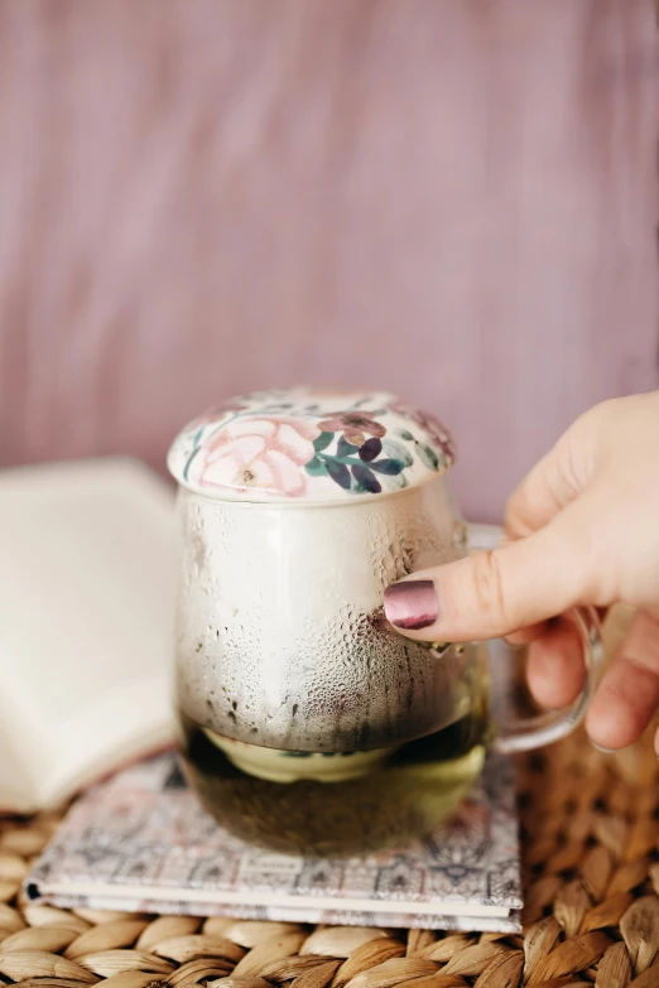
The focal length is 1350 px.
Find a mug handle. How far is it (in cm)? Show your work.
Pixel: (591, 654)
Opposite edges: (498, 525), (558, 740)
Span in pixels = √((558 - 498)² + (740 - 525)²) = 223 px
True span ≈ 7.1 cm
Depth = focal length × true span / span in pixels = 1350 × 7.1 / 223 = 43.0 cm
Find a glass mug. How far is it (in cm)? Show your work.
Pixel: (323, 627)
Opposite edges: (285, 393), (369, 851)
Span in pixels = √((369 - 285)² + (851 - 393)²) = 466 px
True span ≈ 13.2 cm
Depth = focal length × true span / span in pixels = 1350 × 13.2 / 466 = 38.2 cm
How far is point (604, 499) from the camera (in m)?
0.357
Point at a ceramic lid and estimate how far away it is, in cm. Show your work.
Pixel: (309, 446)
Opposite edges: (171, 453), (451, 441)
Span in pixels = √((451 - 171)² + (453 - 441)²) = 280 px
True span ≈ 7.8 cm
Depth = focal length × true span / span in pixels = 1350 × 7.8 / 280 = 37.6 cm
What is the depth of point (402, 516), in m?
0.381
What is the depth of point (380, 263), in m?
0.564
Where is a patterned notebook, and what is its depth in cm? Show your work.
Pixel: (249, 880)
Opposite edges: (44, 853), (518, 876)
Span in pixels = √((518 - 44)² + (876 - 853)²) = 475 px
True span ≈ 14.5 cm
Depth = focal length × true span / span in pixels = 1350 × 14.5 / 475 = 41.2 cm
